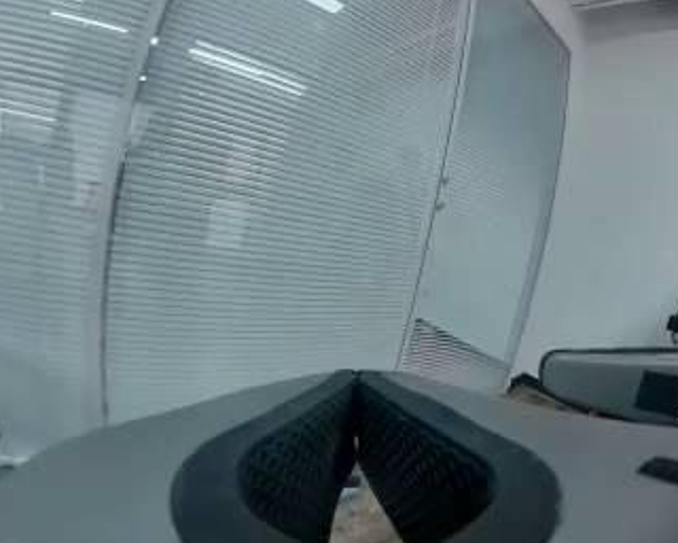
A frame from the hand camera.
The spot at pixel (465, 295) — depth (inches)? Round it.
59 inches

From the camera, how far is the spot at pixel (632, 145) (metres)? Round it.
1.48 metres

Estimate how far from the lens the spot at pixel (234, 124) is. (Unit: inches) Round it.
31 inches

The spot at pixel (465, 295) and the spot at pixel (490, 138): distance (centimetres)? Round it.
76 centimetres

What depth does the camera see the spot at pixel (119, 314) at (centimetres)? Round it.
79 centimetres

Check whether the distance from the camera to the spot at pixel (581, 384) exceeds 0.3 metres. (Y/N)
N

